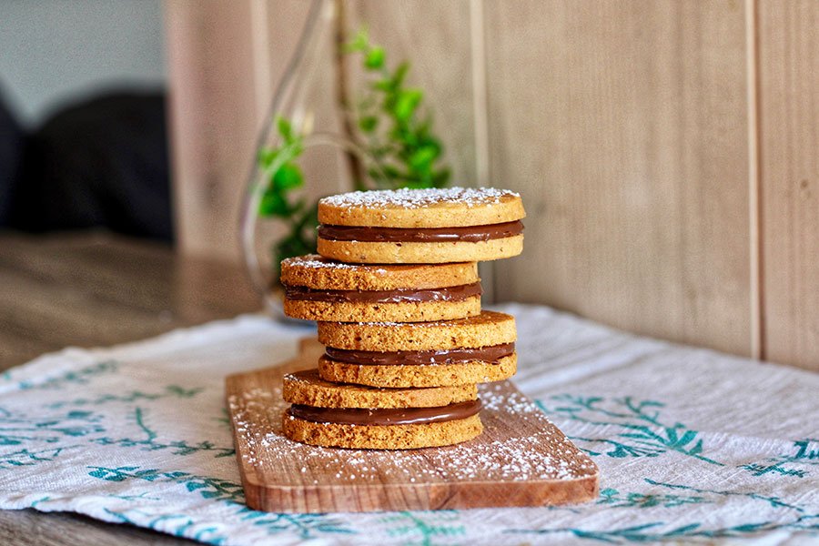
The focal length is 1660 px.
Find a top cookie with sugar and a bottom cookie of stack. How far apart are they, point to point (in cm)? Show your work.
Top cookie with sugar: pixel (422, 207), depth ≈ 48.6 cm
Bottom cookie of stack: pixel (377, 415), depth ≈ 48.6 cm
Offset across the image ≈ 6.2 cm
Depth offset = 48.6 - 48.6 = 0.0 cm
Distance = sqrt(offset across the image^2 + depth offset^2) = sqrt(6.2^2 + 0.0^2) = 6.2 cm
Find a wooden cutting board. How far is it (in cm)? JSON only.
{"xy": [406, 473], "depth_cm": 46.5}
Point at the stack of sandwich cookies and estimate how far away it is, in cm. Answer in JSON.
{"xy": [401, 318], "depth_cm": 48.7}
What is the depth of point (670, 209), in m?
0.631
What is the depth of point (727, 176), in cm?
60.2
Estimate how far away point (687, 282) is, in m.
0.631
